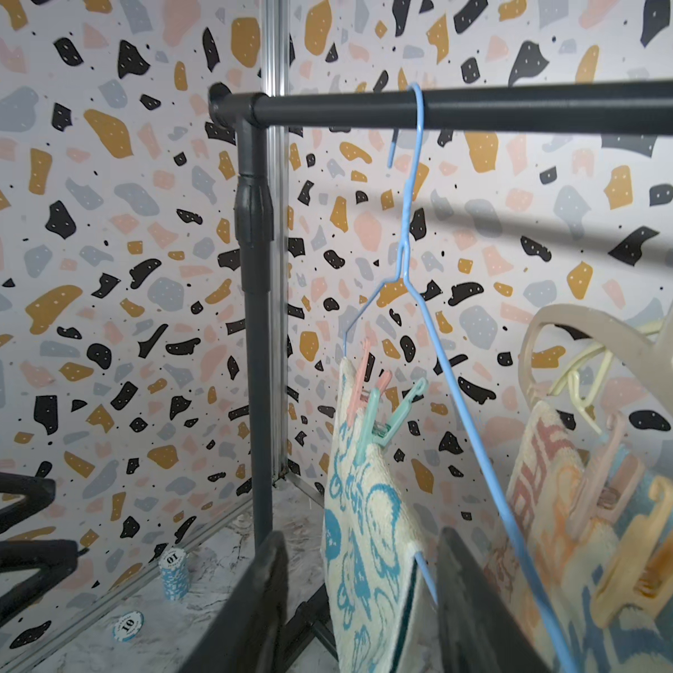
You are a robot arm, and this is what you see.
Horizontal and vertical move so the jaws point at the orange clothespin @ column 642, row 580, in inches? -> About 5.0 in right and 3.3 in down.
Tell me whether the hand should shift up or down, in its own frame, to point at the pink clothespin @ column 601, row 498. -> Move the gripper down.
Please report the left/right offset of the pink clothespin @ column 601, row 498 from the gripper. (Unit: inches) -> 5.3 in right or so.
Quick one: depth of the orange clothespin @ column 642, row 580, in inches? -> Roughly 6.8 in.
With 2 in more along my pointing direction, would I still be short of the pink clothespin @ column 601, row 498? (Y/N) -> Y.
